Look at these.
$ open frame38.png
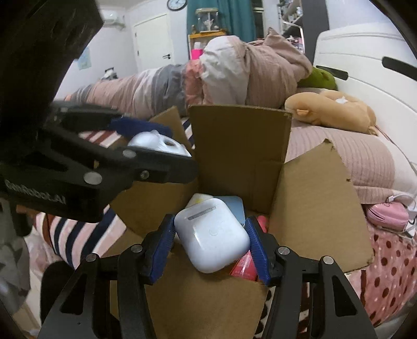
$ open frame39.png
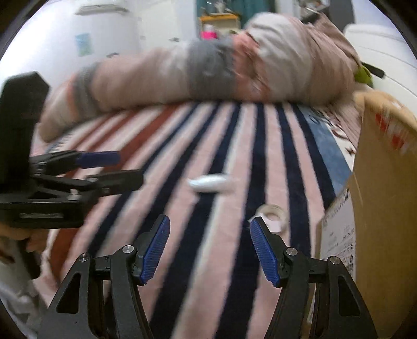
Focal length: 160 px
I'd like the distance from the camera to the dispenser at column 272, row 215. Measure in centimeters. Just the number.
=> 19.0
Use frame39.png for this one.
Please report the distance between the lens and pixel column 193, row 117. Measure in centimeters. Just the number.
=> 43.2
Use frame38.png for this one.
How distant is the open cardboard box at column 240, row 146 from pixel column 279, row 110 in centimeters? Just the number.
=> 7.0
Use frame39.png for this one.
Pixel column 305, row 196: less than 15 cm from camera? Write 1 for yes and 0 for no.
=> 0
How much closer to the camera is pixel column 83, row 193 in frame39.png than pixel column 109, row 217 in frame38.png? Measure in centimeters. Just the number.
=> 18.8
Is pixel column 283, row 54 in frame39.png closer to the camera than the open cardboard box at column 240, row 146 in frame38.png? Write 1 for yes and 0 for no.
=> 0
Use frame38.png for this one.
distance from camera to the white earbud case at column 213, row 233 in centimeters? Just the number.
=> 10.2
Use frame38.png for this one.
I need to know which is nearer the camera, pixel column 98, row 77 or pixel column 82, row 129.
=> pixel column 82, row 129
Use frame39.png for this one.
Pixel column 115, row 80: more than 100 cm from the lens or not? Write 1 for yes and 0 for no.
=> 0
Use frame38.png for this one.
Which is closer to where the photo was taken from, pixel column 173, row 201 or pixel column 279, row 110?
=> pixel column 279, row 110
